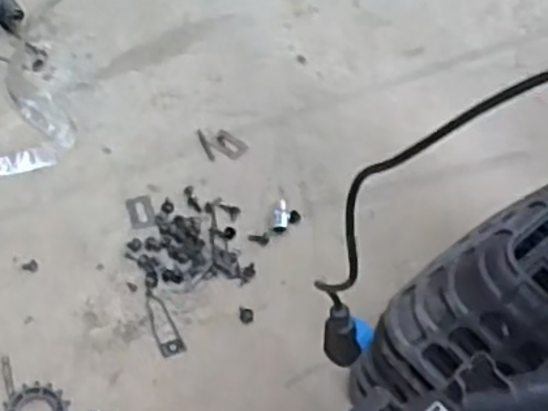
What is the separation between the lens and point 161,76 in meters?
1.039

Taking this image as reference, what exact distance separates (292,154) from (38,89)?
33.0cm

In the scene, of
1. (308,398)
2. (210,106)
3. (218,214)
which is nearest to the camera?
(308,398)

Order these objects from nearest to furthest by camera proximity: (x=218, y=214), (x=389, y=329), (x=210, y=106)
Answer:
(x=389, y=329) < (x=218, y=214) < (x=210, y=106)

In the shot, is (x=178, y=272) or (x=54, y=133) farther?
(x=54, y=133)

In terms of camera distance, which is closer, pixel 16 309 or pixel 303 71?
pixel 16 309

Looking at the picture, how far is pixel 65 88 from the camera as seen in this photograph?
1001mm

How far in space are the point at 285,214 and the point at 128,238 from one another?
18.0 cm

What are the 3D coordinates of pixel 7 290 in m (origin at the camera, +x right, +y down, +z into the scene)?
(-0.281, 0.089, 0.821)

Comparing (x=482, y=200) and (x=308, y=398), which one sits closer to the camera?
(x=308, y=398)

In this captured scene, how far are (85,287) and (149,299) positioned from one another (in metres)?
0.069

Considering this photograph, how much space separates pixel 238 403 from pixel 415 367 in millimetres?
195

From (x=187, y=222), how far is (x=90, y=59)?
0.944 feet

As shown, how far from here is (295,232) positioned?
0.911m

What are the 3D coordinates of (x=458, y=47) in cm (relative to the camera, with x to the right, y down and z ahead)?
(25.2, -21.7, 113.3)

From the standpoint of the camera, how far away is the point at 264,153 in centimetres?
98.0

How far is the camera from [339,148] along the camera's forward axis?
3.258 ft

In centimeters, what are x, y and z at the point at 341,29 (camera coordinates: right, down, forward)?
(9.3, -24.6, 113.7)

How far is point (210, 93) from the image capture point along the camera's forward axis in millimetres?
1031

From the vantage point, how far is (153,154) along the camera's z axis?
37.62 inches

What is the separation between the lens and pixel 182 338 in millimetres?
820

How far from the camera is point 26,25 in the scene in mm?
1034

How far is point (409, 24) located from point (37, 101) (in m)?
0.528
